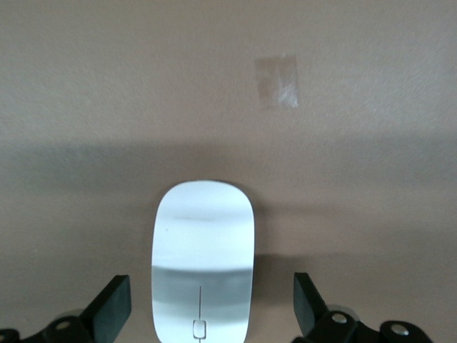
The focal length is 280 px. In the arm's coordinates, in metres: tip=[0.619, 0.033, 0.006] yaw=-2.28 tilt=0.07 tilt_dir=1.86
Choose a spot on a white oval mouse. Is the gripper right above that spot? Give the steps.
White oval mouse: pixel (203, 265)
Spot straight below the gripper: (213, 279)
Offset right in the image ≈ -0.005 m
Offset up in the image ≈ 0.010 m
Image right, in the arm's axes = (cos(yaw), sin(yaw)) = (cos(-2.28), sin(-2.28)) = (-0.651, -0.759)
Image up, in the arm's axes = (-sin(yaw), cos(yaw)) = (0.759, -0.651)
Move = offset right × image right + offset up × image up = -0.005 × (-0.651, -0.759) + 0.010 × (0.759, -0.651) = (0.011, -0.003) m
Goal = tip + move = (0.619, 0.033) + (0.011, -0.003) = (0.630, 0.030) m
Length of the move = √(0.011² + (-0.003)²) = 0.011 m
Lined up (within 0.02 m)? 0.011 < 0.02, so yes
